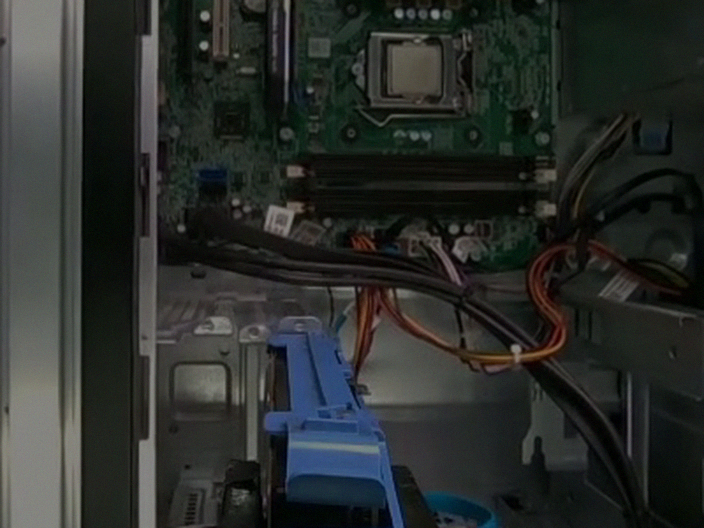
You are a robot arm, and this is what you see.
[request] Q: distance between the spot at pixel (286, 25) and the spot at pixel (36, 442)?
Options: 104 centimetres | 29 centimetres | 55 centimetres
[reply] 29 centimetres
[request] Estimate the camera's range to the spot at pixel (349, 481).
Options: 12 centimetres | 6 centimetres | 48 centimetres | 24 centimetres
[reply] 12 centimetres
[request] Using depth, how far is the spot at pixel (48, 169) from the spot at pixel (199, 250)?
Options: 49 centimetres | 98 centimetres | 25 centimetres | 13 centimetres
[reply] 13 centimetres
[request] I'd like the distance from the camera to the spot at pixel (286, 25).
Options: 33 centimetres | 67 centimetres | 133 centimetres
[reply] 33 centimetres
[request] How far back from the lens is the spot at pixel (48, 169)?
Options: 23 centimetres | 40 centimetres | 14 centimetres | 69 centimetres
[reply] 40 centimetres
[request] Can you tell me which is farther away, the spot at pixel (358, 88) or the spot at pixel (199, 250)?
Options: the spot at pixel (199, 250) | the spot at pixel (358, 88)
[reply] the spot at pixel (358, 88)
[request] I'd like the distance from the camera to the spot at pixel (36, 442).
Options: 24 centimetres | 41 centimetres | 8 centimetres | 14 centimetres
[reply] 41 centimetres
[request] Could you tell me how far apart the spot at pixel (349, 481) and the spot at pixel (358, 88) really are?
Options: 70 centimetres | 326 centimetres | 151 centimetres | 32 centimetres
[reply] 32 centimetres
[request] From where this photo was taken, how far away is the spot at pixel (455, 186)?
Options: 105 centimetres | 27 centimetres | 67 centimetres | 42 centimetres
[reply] 42 centimetres
